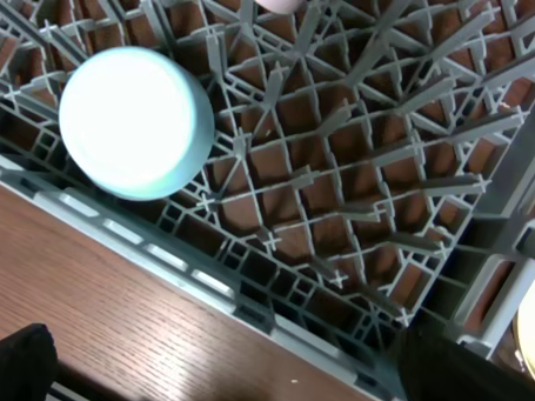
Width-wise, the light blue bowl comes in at 11.3 cm.
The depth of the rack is 34.9 cm.
